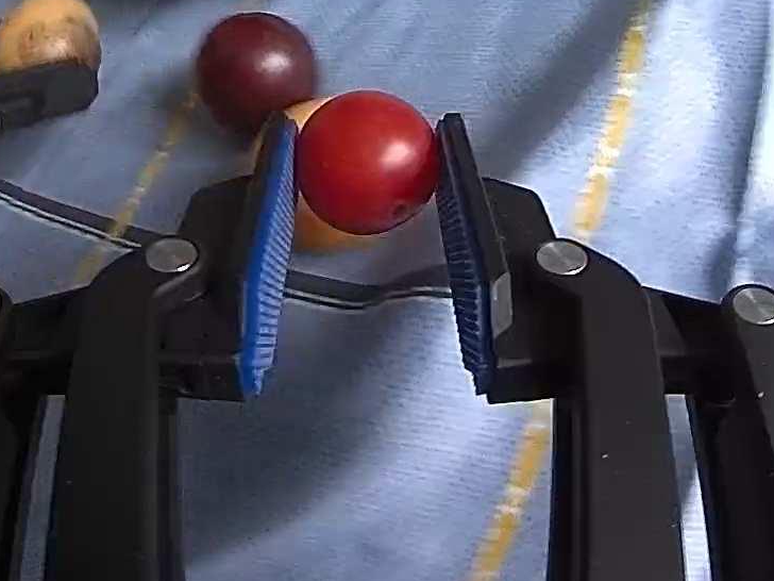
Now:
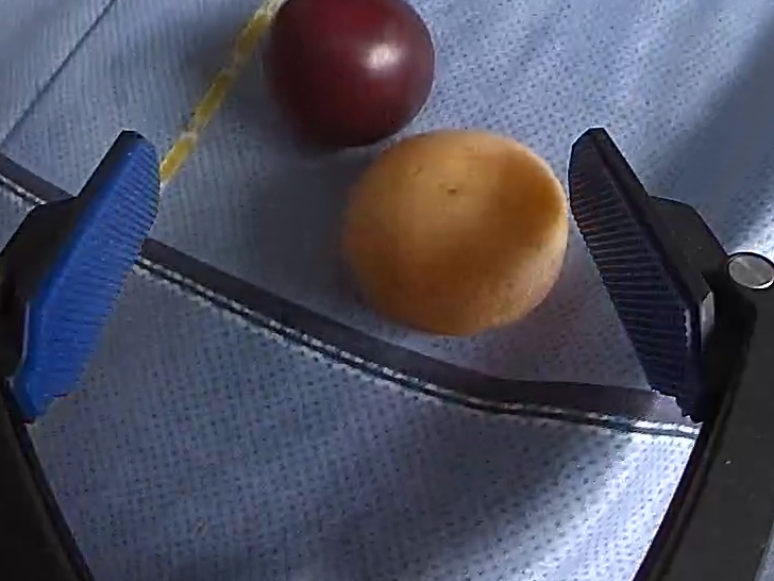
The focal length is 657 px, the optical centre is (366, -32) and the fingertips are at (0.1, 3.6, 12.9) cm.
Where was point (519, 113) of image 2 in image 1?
[394, 92]
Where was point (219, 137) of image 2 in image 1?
[180, 150]
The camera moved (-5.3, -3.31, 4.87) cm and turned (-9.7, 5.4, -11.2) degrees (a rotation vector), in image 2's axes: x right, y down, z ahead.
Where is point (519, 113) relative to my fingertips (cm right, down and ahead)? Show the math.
Match in image 1: (394, 92)
Lens distortion: small
Without the rotation = (394, 92) rotated by (9.7, -5.4, 11.2) degrees = (319, -23)
Shift in x = 319 - 519 = -200 px
Pixels from centre = 319 - 366 = -47 px
Depth = (focal length * move right - pixels from centre * move ahead) / shift = (657 * (-5.3) - (-47) * 4.87) / (-200) = (-3482.1 - (-228.89)) / (-200) = -3253.21 / (-200) = 16.3 cm
Right of the camera ~ 3.9 cm
Down from the camera ~ 3.7 cm
From the fingertips = (right, down, depth) - fingertips = (3.9, 3.7, 16.3) - (0.1, 3.6, 12.9) = (3.8, 0.1, 3.4) cm
Would the fingertips close on that exact spot? no
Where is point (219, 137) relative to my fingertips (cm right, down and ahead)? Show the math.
Match in image 1: (180, 150)
Lens distortion: small
Without the rotation = (180, 150) rotated by (9.7, -5.4, 11.2) degrees = (96, -6)
Shift in y = -6 - 137 = -143 px
Pixels from centre = -6 - (-32) = 26 px
Depth = (focal length * move down - pixels from centre * move ahead) / shift = (657 * (-3.31) - 26 * 4.87) / (-143) = (-2174.67 - 126.62) / (-143) = -2301.29 / (-143) = 16.1 cm
Right of the camera ~ -3.8 cm
Down from the camera ~ 4.3 cm
From the fingertips = (right, down, depth) - fingertips = (-3.8, 4.3, 16.1) - (0.1, 3.6, 12.9) = (-3.9, 0.7, 3.2) cm
Would the fingertips close on that exact spot? no
